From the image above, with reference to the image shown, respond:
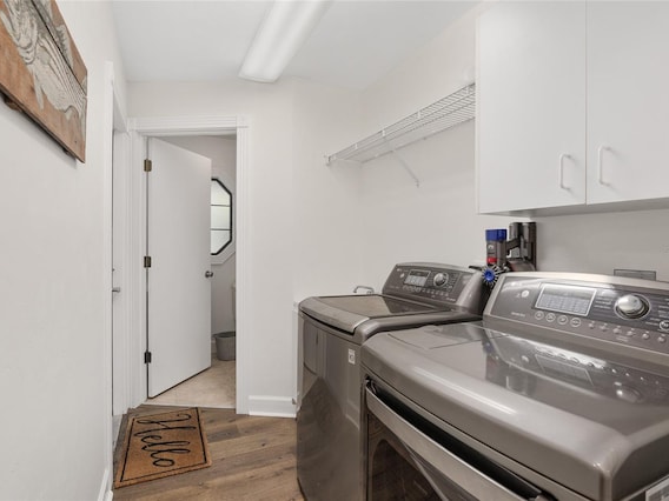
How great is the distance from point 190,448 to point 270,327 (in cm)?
88

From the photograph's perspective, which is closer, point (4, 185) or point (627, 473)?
point (627, 473)

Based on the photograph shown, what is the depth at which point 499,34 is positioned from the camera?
4.16 ft

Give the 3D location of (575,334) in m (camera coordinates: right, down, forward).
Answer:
(0.67, 0.24, 1.02)

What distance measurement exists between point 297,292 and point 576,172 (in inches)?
75.0

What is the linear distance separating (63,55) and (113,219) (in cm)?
181

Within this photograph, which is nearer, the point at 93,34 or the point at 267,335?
the point at 93,34

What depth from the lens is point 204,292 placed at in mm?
3374

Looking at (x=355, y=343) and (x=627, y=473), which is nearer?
(x=627, y=473)

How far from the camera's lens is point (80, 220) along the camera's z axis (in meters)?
1.26

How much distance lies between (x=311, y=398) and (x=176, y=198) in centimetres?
219

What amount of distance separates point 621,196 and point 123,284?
280 cm

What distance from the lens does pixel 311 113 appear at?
267 cm

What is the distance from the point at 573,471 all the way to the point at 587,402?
0.16 meters

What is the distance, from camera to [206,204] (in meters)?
3.43

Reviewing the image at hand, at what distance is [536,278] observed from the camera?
1.22 m

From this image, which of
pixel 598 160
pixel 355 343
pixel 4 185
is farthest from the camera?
pixel 355 343

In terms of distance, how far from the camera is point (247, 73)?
2.42m

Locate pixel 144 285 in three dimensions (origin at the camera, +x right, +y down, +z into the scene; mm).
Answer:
(-1470, 269, 2767)

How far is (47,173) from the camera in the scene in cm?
93

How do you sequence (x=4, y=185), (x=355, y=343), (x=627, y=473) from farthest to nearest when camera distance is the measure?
(x=355, y=343) > (x=4, y=185) > (x=627, y=473)

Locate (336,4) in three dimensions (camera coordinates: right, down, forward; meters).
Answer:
(0.01, -1.26, 1.85)

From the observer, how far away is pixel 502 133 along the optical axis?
126 centimetres
